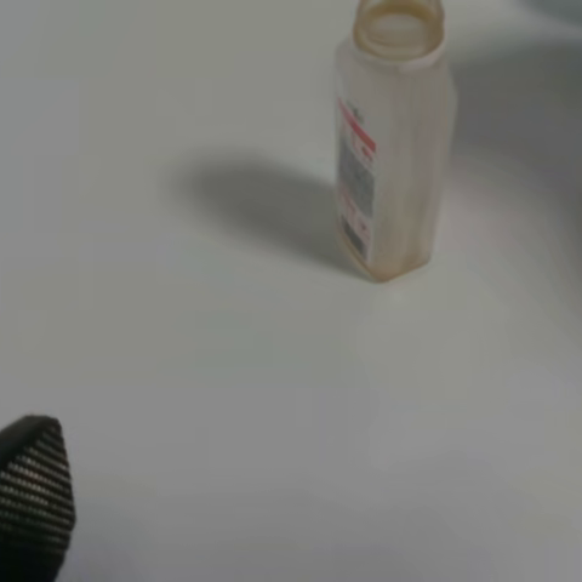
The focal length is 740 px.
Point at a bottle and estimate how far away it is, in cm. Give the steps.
Location: (397, 108)
Opposite edges: (338, 140), (450, 140)
Span in the image = 450 − 338 = 112 px
True span ≈ 4.9 cm
Distance = focal length × true span / span in the image = 740 × 4.9 / 112 = 32.4 cm
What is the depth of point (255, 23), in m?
0.542
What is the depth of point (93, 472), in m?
0.325
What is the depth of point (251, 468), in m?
0.325
